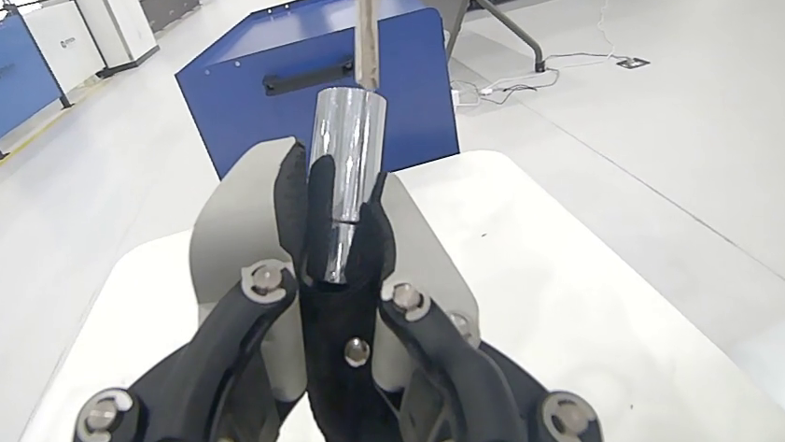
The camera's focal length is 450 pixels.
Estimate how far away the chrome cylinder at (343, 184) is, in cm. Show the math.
Physical size: about 5.0 cm
Endpoints: (335, 284), (351, 88)
Size in the image = sqrt((351 - 335)^2 + (284 - 88)^2) = 197 px
Depth = focal length * physical size / size in the image = 450 * 5.0 / 197 = 11.4 cm
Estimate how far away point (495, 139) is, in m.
2.000
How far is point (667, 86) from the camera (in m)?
2.023
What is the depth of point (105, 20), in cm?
557.0
